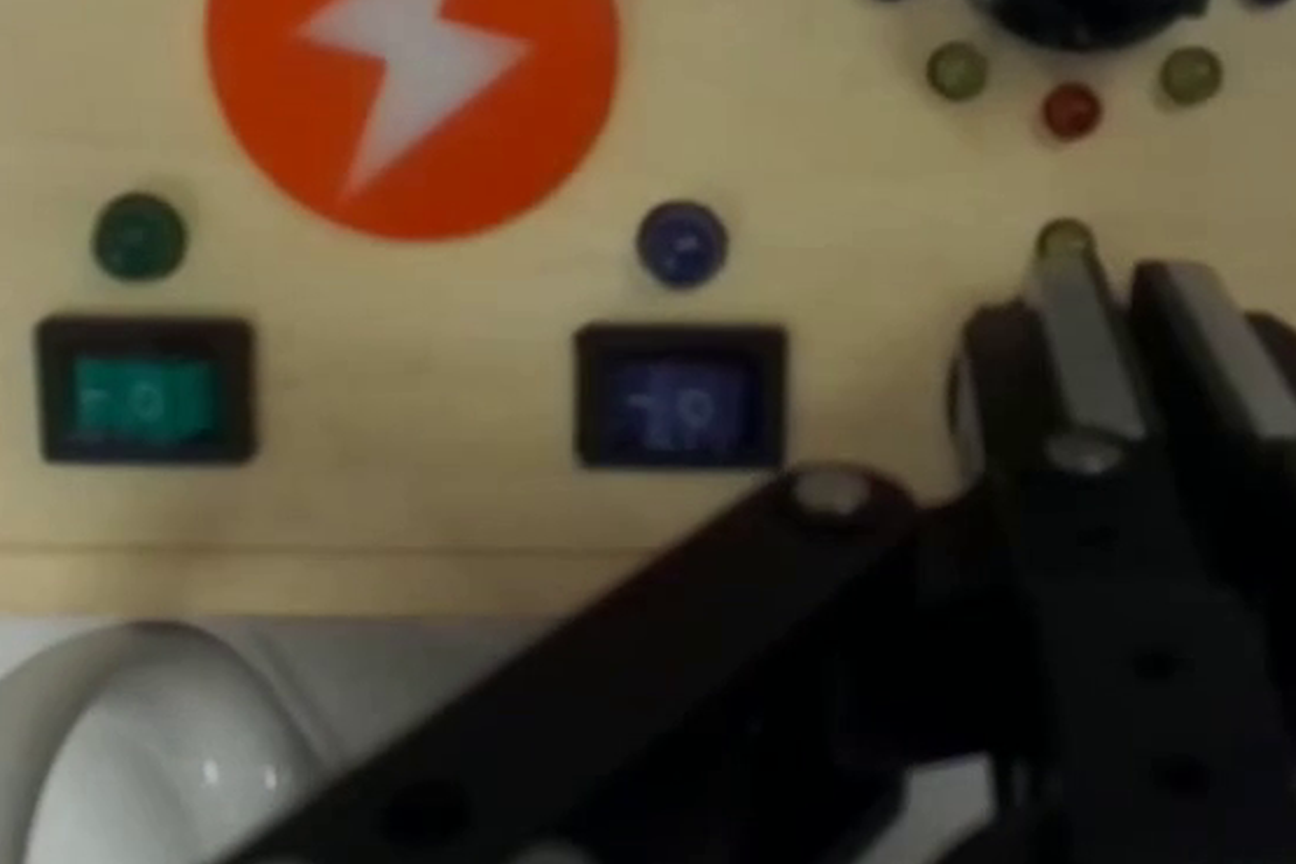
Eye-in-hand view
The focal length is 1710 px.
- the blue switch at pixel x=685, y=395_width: 21 millimeters
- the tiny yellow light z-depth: 168 millimeters
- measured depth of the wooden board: 166 millimeters
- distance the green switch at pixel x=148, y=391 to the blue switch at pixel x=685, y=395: 53 millimeters
